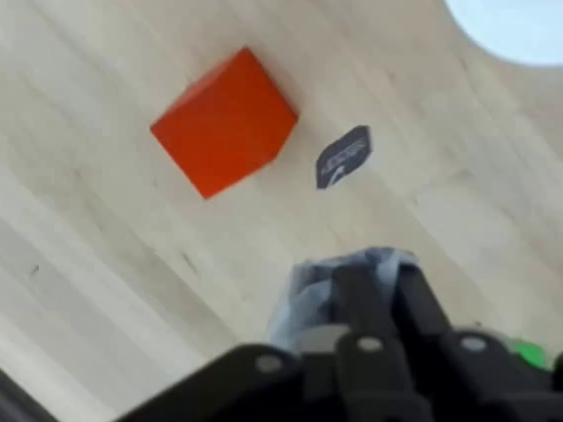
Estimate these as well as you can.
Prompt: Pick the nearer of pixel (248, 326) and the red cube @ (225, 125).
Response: red cube @ (225, 125)

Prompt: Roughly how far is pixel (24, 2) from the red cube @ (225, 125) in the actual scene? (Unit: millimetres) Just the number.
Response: 158

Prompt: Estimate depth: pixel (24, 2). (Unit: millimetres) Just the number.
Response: 429

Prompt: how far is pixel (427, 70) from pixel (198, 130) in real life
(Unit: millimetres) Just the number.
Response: 122

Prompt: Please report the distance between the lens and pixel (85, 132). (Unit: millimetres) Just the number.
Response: 466

